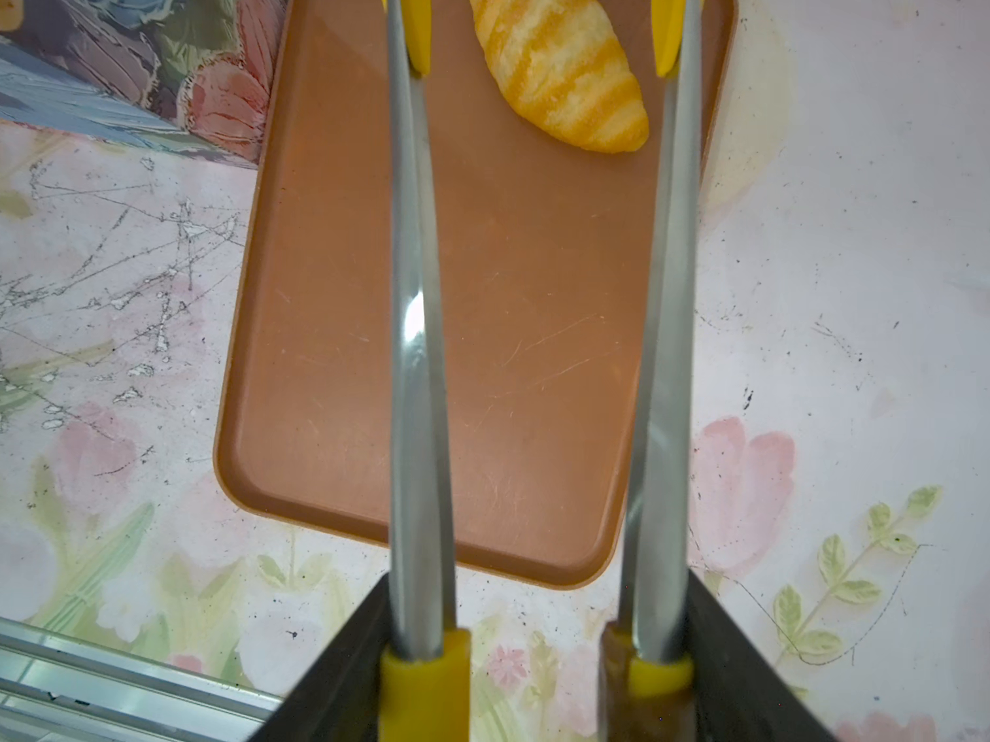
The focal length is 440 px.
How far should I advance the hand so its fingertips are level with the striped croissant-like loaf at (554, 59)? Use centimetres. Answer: 21.0
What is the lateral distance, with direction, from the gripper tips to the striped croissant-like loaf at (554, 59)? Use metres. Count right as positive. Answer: 0.010
